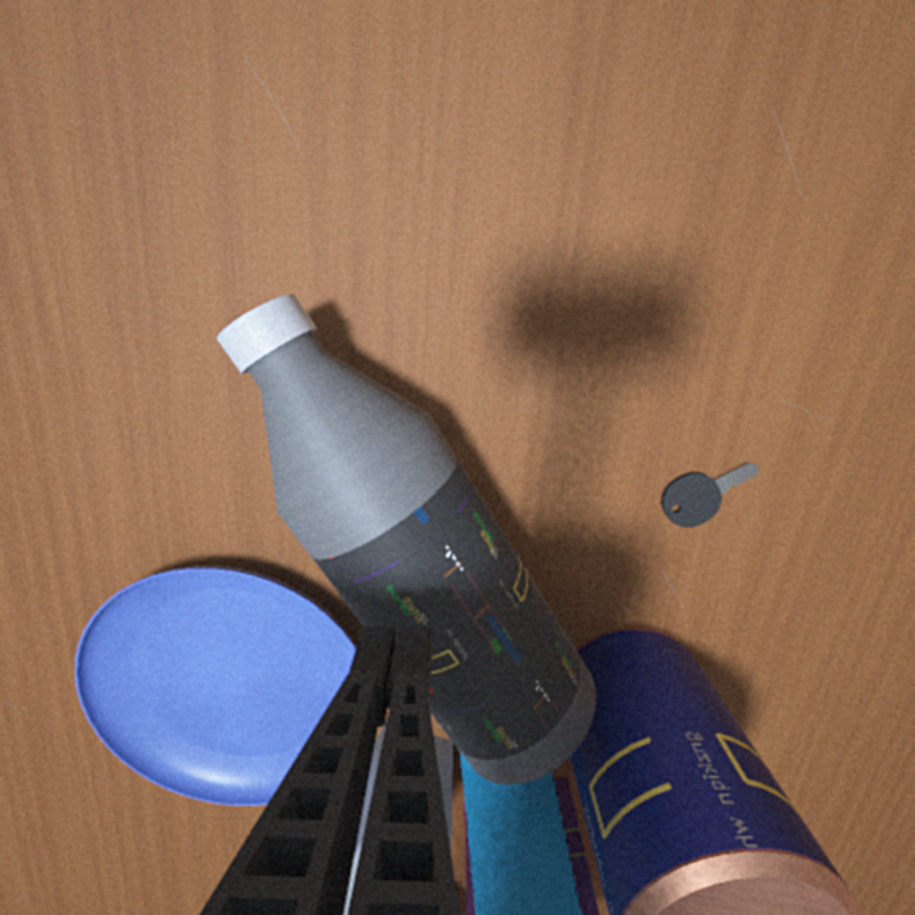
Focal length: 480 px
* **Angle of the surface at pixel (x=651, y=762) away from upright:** 0°
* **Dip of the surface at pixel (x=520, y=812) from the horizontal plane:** 61°
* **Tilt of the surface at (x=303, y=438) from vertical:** 62°
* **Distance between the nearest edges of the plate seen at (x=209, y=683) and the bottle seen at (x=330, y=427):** 2.7 cm
